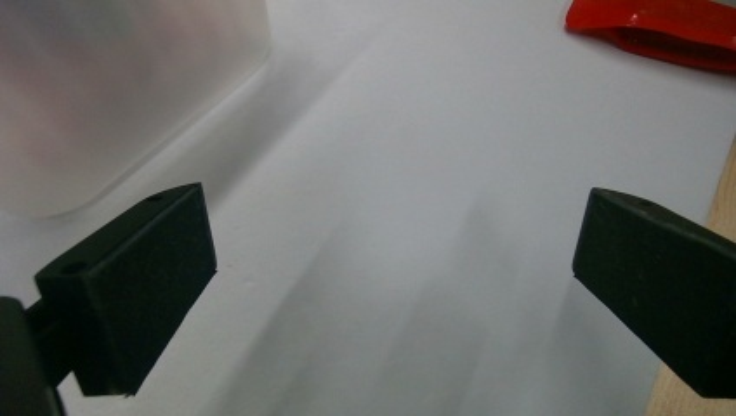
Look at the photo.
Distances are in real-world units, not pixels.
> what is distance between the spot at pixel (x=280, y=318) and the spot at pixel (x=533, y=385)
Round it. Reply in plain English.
~3 in
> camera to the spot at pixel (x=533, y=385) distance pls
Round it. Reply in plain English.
Approximately 4 in.
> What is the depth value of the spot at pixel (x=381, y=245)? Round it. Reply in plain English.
It's 5 in away.
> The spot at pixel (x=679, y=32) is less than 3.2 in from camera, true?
No.
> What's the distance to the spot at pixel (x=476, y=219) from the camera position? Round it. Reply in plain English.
It's 6 in away.
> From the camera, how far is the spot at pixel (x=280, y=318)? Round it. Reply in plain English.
Close to 5 in.
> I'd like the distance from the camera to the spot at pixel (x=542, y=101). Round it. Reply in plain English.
I'd estimate 7 in.
